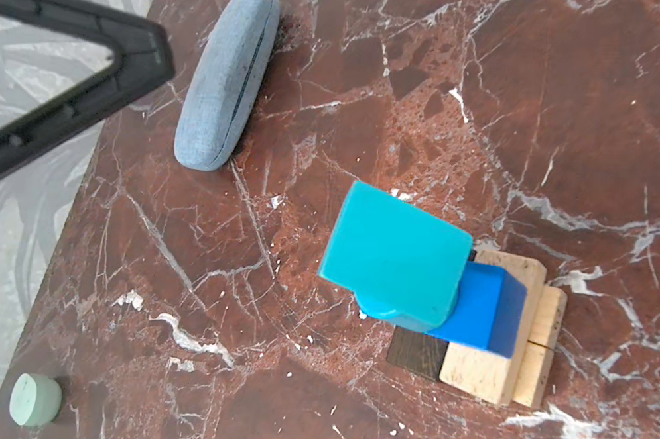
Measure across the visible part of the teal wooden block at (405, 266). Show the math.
Real span ≈ 4.2 cm
Opposite edges: (332, 233), (458, 290)
Span in the image = √((458 - 332)² + (290 - 233)²) = 138 px
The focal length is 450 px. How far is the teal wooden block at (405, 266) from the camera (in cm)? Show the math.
Depth = focal length · real span / span in the image = 450 · 4.2 / 138 = 13.7 cm
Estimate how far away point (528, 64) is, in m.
0.25
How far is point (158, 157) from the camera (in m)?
0.47
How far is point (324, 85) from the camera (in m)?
0.35
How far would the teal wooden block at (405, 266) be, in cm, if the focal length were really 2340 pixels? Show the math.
Depth = focal length · real span / span in the image = 2340 · 4.2 / 138 = 71.2 cm
